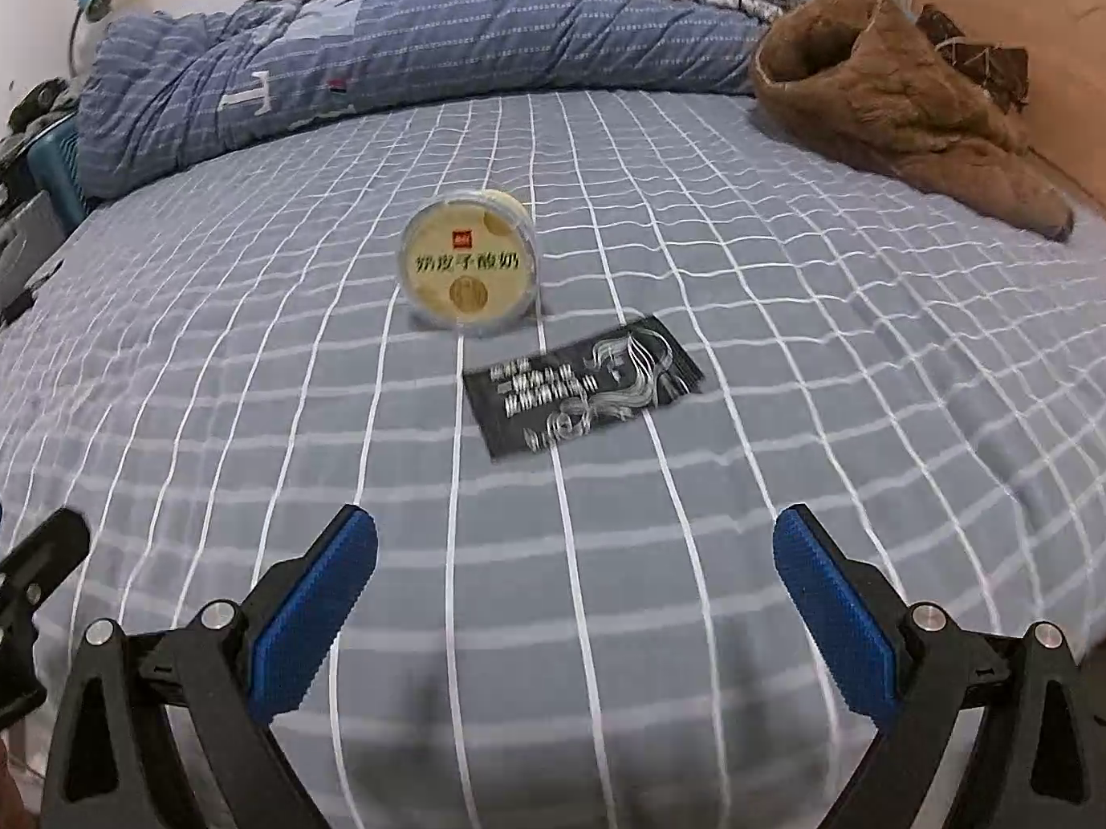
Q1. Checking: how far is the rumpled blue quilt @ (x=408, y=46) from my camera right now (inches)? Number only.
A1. 25.7

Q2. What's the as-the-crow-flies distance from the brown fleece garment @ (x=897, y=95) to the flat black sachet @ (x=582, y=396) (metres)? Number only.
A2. 0.535

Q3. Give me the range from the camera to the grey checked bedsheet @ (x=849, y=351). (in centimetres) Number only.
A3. 27.8

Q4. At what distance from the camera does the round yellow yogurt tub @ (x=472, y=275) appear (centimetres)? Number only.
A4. 27.2

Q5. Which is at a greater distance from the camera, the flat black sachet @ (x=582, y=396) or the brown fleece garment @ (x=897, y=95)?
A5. brown fleece garment

